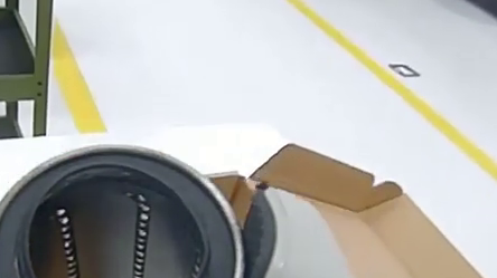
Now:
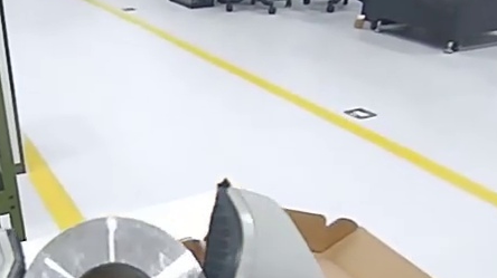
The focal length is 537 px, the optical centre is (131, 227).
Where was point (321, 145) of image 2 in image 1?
[357, 95]
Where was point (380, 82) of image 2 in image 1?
[430, 41]
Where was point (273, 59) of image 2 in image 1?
out of view
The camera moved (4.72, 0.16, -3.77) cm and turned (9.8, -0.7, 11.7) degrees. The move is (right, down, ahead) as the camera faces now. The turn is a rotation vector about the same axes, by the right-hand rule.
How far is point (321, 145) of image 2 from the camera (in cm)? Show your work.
Same point in image 1: (357, 95)
Lens distortion: small
Corrected for the turn = (357, 95) rotated by (-9.8, 0.7, -11.7) degrees = (336, 146)
Disparity in x = 336 - 321 = 15 px
Pixels from centre = 336 - 131 = 205 px
Depth = (focal length * move right - pixels from centre * move ahead) / disparity = (537 * 4.72 - 205 * (-3.77)) / 15 = (2534.64 - (-772.85)) / 15 = 3307.49 / 15 = 220.5 cm
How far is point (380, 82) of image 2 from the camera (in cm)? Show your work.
Same point in image 1: (430, 41)
Lens distortion: too large to triangulate
Estimated depth ~ 273.6 cm
